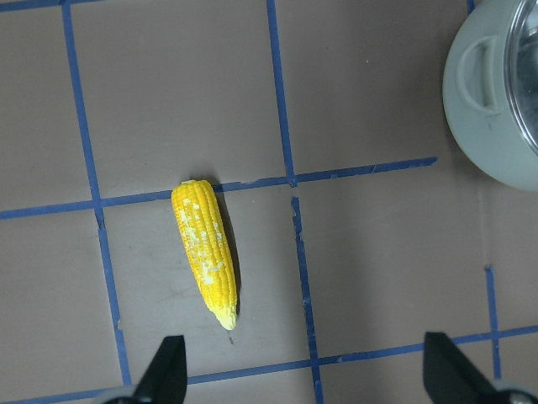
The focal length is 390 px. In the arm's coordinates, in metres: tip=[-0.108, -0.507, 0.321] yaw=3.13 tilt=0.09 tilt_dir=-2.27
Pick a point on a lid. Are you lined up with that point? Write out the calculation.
Lid: at (522, 45)
Where the gripper would land: (268, 238)
Gap right in the image: about 0.241 m
Gap up in the image: about 0.194 m
Image right, in the arm's axes = (cos(yaw), sin(yaw)) = (cos(3.13), sin(3.13)) = (-1.000, 0.012)
Image up, in the arm's axes = (-sin(yaw), cos(yaw)) = (-0.012, -1.000)
Move = gap right * image right + gap up * image up = 0.241 * (-1.000, 0.012) + 0.194 * (-0.012, -1.000) = (-0.243, -0.191) m
Target = tip + move = (-0.108, -0.507) + (-0.243, -0.191) = (-0.351, -0.698) m
Length of the move = sqrt((-0.243)^2 + (-0.191)^2) = 0.309 m
Lined up (within 0.02 m)? 0.309 >= 0.02, so no
